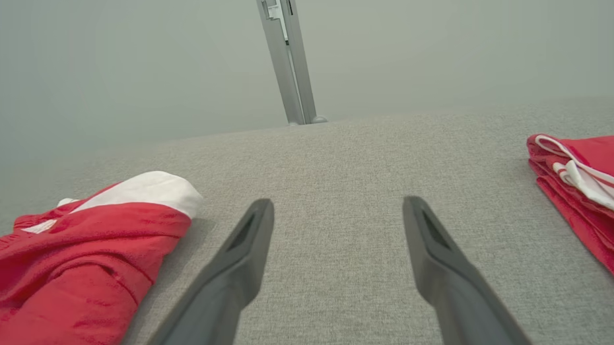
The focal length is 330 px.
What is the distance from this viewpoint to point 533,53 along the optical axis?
63.7 centimetres

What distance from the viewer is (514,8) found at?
60.0 cm

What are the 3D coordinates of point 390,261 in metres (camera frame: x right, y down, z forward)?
(0.058, 0.062, 0.219)

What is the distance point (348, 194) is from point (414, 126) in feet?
0.509

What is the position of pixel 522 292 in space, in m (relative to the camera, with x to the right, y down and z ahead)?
(0.128, 0.072, 0.183)

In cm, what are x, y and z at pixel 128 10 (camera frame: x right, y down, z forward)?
(-37.2, -33.9, 70.4)

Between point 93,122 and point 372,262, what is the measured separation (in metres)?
0.903

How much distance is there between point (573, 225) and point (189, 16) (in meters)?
0.738

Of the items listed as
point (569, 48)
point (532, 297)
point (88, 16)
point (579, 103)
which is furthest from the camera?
point (88, 16)

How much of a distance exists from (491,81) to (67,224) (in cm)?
75.6

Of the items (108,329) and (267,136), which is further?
(267,136)

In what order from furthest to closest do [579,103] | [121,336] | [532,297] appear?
[579,103] → [121,336] → [532,297]

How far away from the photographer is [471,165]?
292 mm

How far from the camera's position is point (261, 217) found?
9.8cm

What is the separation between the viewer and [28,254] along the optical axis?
220 millimetres

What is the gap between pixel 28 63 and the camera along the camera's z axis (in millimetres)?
802

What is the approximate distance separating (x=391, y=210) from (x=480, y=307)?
7.76 inches

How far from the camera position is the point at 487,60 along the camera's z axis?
658 mm

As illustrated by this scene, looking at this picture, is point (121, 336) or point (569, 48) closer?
point (121, 336)

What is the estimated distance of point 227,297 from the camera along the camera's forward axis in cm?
7.5

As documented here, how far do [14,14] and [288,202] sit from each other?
0.859 m

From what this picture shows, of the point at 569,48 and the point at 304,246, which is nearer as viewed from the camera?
the point at 304,246

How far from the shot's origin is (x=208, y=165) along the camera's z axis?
1.280 feet
